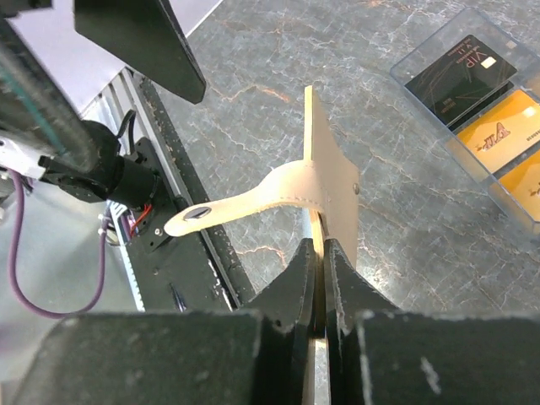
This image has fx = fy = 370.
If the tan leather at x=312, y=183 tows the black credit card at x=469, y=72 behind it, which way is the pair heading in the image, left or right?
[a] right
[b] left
[b]
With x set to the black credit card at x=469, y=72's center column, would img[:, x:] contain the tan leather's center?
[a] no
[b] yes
[a]
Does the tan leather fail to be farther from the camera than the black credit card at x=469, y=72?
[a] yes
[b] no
[a]
